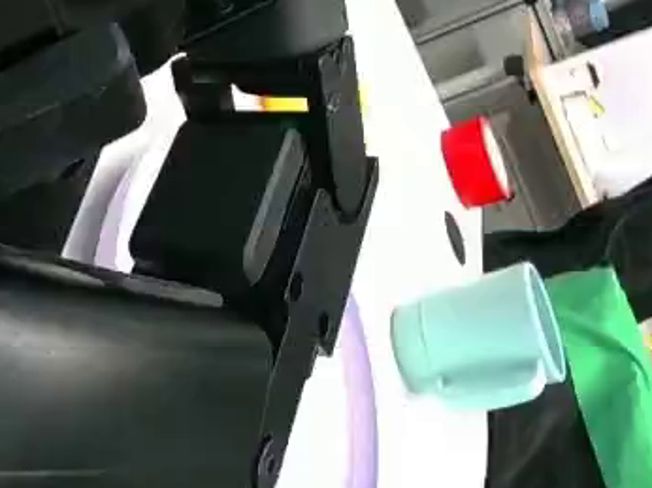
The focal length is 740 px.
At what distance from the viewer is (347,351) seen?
0.382 meters

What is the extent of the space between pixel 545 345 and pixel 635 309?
1.027m

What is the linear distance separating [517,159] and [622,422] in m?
0.938

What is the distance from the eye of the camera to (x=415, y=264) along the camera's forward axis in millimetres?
593

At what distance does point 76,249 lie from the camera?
24.7 cm

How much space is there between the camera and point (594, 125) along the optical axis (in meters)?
1.906

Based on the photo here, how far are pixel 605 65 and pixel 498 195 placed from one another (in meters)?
1.288

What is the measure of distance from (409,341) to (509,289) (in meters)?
0.073

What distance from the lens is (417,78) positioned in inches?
30.59

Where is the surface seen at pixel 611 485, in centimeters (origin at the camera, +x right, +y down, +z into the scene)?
(33.7, 28.5, 92.6)

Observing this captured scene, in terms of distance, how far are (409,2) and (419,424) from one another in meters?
0.675

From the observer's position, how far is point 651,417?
100.3cm

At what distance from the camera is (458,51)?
6.410 feet

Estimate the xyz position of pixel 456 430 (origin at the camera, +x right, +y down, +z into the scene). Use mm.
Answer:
(97, 139, 575)

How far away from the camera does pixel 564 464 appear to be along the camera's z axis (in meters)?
0.971

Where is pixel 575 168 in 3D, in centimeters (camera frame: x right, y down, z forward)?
(56.1, -17.3, 169.3)

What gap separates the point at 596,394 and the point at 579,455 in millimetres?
94

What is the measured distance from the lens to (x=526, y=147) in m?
1.796
